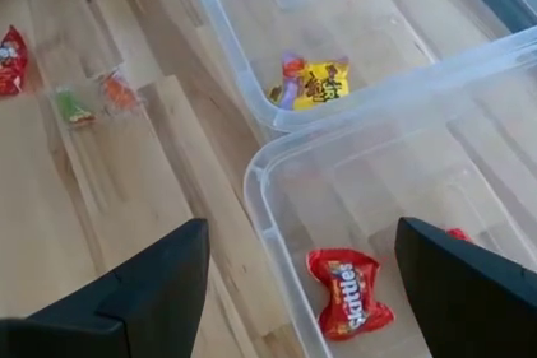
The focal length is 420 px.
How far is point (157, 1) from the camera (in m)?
0.498
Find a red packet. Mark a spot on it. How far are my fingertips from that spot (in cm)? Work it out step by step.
Where the fingertips would meet: pixel (307, 234), depth ~ 10.9 cm
Red packet: pixel (348, 292), depth ~ 34.4 cm
Forward = object depth - fingertip depth = 34.4 - 10.9 = 23.5 cm
Right of the fingertips ~ 5.8 cm
Down from the fingertips ~ 8.8 cm
Distance = sqrt(forward**2 + right**2 + down**2) = sqrt(23.5**2 + 5.8**2 + 8.8**2) = 25.8 cm
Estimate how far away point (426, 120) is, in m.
0.429
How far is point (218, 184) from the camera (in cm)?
40.5
